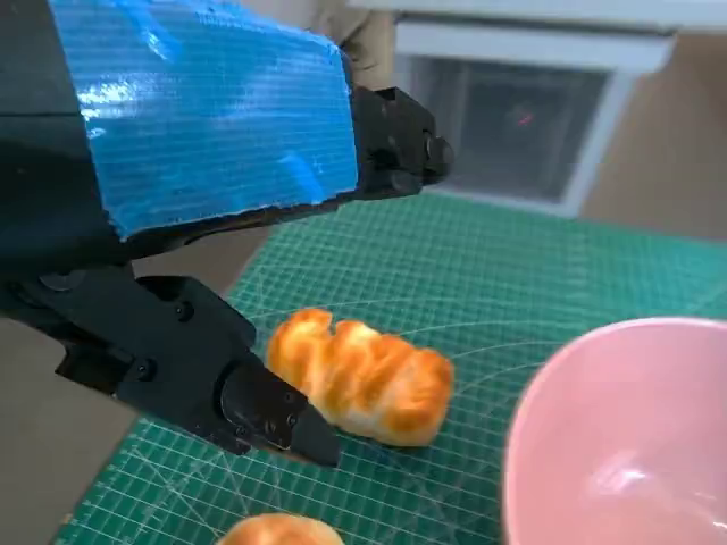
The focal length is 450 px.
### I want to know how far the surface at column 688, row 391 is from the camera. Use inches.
~8.8in

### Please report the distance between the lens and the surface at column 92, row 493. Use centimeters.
~24.3cm

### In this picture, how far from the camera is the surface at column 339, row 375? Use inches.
~9.8in

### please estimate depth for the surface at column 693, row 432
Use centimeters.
~23.0cm

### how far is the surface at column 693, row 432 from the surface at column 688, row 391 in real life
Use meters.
~0.025m

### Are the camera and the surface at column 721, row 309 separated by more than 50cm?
No

